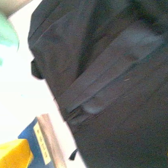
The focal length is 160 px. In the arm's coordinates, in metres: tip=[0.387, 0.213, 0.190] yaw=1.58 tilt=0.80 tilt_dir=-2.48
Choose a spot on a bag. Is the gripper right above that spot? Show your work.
Bag: at (138, 95)
Where the gripper would land: (151, 130)
Gap right in the image ~ -0.018 m
Gap up in the image ~ 0.045 m
Image right, in the arm's axes = (cos(yaw), sin(yaw)) = (cos(1.58), sin(1.58)) = (-0.009, 1.000)
Image up, in the arm's axes = (-sin(yaw), cos(yaw)) = (-1.000, -0.009)
Move = gap right * image right + gap up * image up = -0.018 * (-0.009, 1.000) + 0.045 * (-1.000, -0.009) = (-0.045, -0.018) m
New position = tip + move = (0.387, 0.213) + (-0.045, -0.018) = (0.342, 0.195) m
Length of the move = sqrt((-0.045)**2 + (-0.018)**2) = 0.048 m
Lined up (within 0.02 m)? 0.048 >= 0.02, so no
